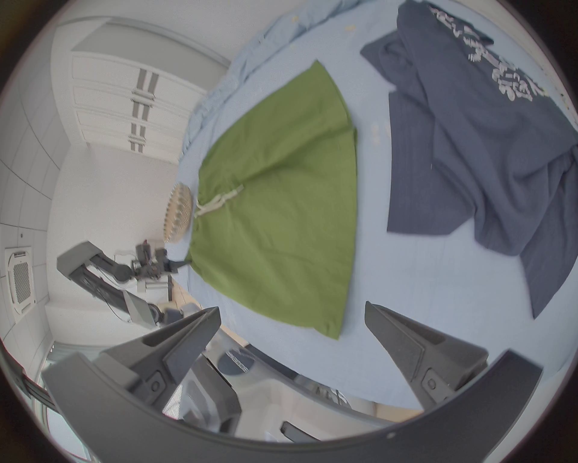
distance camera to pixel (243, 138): 36cm
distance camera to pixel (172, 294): 273cm
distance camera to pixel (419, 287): 11cm
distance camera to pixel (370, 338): 13cm
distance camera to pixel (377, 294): 14cm
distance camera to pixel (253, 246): 26cm
